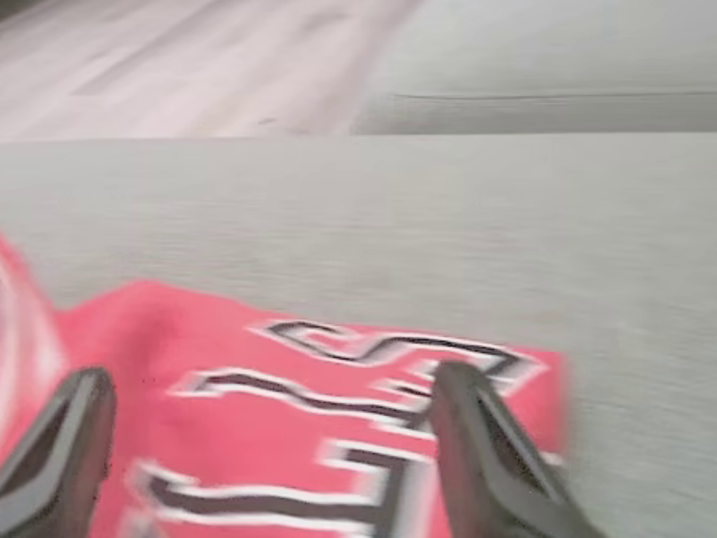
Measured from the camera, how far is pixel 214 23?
2.16m

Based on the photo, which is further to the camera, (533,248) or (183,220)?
(183,220)

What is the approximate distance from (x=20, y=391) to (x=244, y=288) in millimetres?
119

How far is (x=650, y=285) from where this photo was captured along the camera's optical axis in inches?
10.06

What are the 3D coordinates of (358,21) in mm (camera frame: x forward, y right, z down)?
(1958, -5, -589)

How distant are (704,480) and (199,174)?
0.26m

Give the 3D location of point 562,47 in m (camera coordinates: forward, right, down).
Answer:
(0.572, 0.137, -0.150)

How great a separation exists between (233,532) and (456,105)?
466 mm

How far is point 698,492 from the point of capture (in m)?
0.19

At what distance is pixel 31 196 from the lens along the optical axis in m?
0.39

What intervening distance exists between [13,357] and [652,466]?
0.15 metres

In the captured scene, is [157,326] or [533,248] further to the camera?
[533,248]

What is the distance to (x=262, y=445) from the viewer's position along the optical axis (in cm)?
16.4

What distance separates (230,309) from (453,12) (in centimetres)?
51.0

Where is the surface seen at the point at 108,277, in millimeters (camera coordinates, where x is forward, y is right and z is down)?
(298, -97, 3)

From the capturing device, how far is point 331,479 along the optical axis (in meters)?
0.15

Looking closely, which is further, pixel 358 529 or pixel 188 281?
pixel 188 281

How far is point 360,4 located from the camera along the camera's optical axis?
208.8 centimetres

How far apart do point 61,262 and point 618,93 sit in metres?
0.38

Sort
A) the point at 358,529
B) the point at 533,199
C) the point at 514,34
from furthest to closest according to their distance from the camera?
the point at 514,34 > the point at 533,199 > the point at 358,529

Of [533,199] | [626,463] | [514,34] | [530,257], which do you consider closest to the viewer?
[626,463]

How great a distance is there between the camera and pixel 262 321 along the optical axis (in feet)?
0.70

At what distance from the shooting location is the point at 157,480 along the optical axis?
16.0 cm
